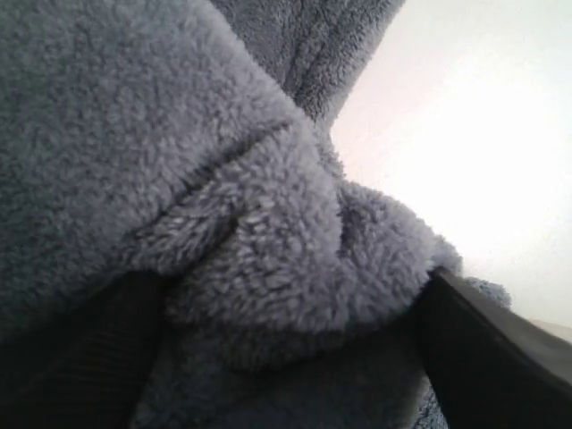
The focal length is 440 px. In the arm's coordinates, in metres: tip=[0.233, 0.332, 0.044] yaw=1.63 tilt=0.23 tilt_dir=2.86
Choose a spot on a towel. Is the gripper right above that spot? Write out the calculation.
Towel: pixel (269, 242)
Going straight down, the gripper lands at: (290, 320)
Error right in the picture ≈ -0.007 m
Error up in the picture ≈ 0.027 m
Picture right, in the arm's axes = (cos(yaw), sin(yaw)) = (cos(1.63), sin(1.63)) = (-0.059, 0.998)
Picture up, in the arm's axes = (-sin(yaw), cos(yaw)) = (-0.998, -0.059)
Move = error right · picture right + error up · picture up = -0.007 · (-0.059, 0.998) + 0.027 · (-0.998, -0.059) = (-0.027, -0.009) m
Goal = tip + move = (0.233, 0.332) + (-0.027, -0.009) = (0.206, 0.323) m
Length of the move = √((-0.027)² + (-0.009)²) = 0.028 m
Lined up (within 0.02 m)? 0.028 ≥ 0.02, so no
